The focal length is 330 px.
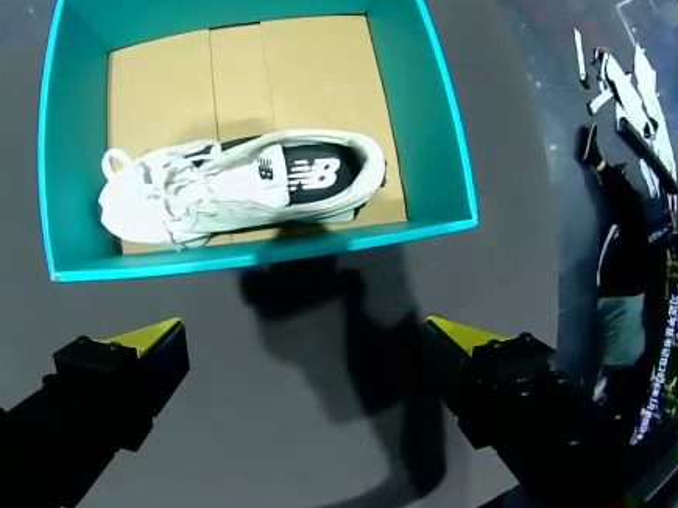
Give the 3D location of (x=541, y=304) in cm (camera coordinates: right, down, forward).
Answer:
(33.2, 9.4, 46.7)

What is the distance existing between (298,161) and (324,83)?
0.413 feet

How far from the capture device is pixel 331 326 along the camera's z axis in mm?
392

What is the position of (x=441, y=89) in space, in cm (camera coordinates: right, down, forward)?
(9.5, -14.2, 25.8)

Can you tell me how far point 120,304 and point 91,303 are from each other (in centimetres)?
4.6

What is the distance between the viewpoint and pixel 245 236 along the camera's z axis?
0.36 metres

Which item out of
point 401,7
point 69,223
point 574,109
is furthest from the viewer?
point 574,109

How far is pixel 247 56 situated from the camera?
0.34 m

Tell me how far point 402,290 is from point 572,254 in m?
1.48

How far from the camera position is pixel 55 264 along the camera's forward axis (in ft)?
0.65

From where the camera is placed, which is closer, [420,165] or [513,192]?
[420,165]

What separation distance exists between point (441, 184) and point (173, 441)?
464 millimetres

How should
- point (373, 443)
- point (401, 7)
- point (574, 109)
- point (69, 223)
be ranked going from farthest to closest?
1. point (574, 109)
2. point (373, 443)
3. point (401, 7)
4. point (69, 223)

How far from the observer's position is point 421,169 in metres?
0.34

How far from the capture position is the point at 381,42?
345mm

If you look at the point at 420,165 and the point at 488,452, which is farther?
the point at 488,452

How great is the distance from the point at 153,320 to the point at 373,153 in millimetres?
312

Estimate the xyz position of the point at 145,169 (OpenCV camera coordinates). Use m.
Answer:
(-0.186, -0.078, 0.273)

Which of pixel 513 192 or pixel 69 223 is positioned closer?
pixel 69 223

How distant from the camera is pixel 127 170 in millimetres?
262

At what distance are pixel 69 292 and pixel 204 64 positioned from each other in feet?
1.12

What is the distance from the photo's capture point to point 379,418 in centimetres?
41.9

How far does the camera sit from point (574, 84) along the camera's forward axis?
1.34 meters
